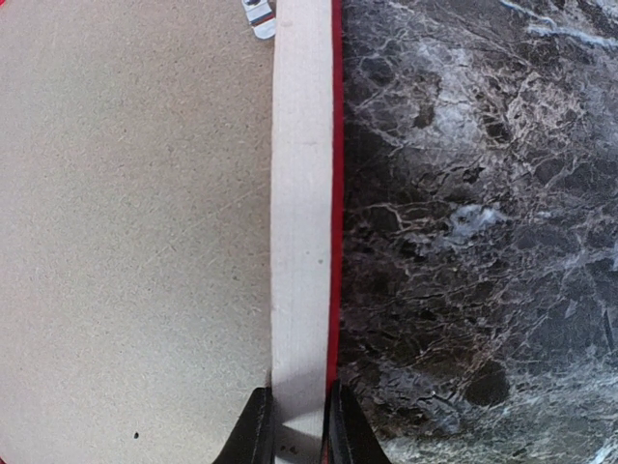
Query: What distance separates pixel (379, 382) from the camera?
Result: around 0.098 m
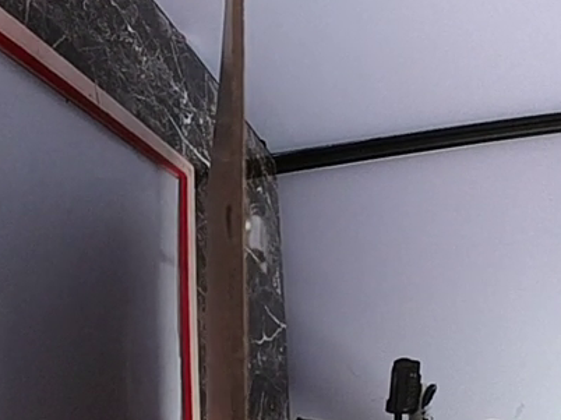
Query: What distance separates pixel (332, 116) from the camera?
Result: around 0.801 m
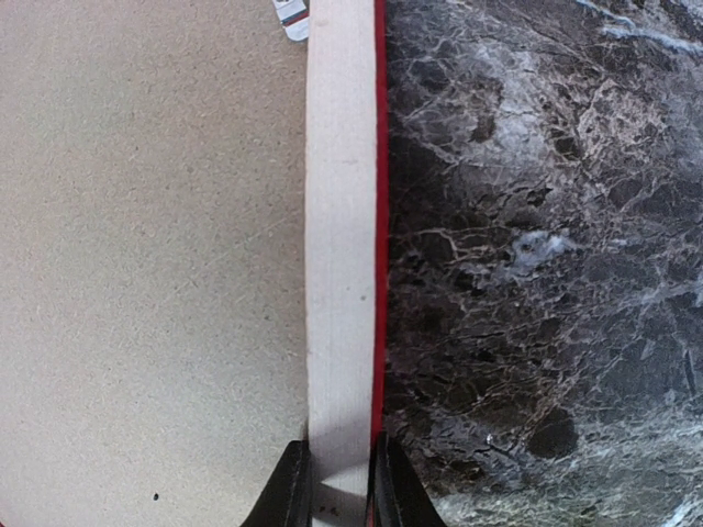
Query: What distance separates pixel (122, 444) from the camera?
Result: around 0.111 m
